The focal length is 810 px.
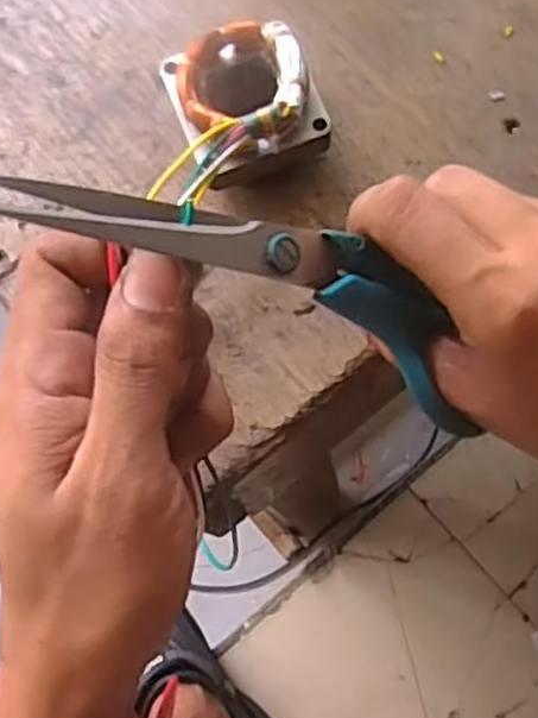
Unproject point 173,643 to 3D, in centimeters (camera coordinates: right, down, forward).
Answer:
(-8.2, 25.6, 71.8)

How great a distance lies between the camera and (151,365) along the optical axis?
21.5 cm

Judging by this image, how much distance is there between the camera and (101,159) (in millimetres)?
389

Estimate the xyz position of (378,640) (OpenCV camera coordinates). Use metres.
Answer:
(0.110, 0.278, 0.772)

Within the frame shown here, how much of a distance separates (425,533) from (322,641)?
148mm

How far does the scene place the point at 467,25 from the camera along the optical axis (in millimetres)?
392

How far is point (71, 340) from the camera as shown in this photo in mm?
227

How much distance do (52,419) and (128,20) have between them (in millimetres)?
265

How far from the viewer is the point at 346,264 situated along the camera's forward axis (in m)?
0.26

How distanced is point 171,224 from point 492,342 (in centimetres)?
9.7

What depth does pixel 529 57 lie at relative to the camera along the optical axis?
1.256 ft

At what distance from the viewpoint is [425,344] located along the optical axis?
0.879 feet

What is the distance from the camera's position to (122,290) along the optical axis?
0.23m

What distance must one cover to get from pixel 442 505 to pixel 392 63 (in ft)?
1.71

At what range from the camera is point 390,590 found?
78.4cm

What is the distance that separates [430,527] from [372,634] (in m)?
0.12

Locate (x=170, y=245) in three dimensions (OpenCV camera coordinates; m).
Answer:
(-0.025, -0.030, 0.222)
